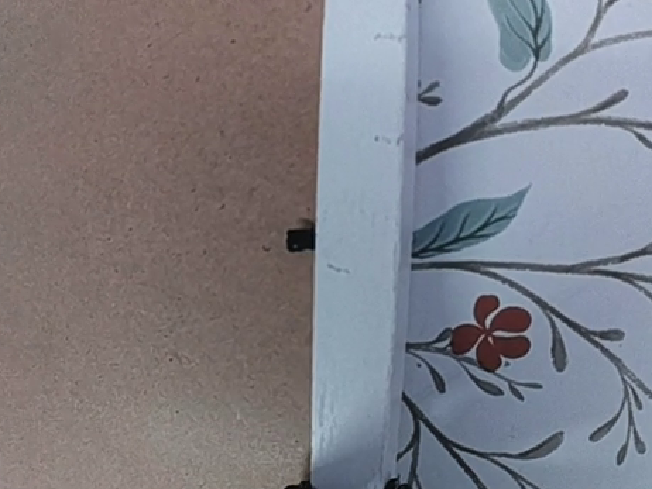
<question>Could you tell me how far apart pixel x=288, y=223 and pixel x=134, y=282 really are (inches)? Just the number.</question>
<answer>1.6</answer>
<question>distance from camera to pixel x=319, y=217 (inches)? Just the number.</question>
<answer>3.3</answer>
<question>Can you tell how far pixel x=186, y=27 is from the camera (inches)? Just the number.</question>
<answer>3.8</answer>
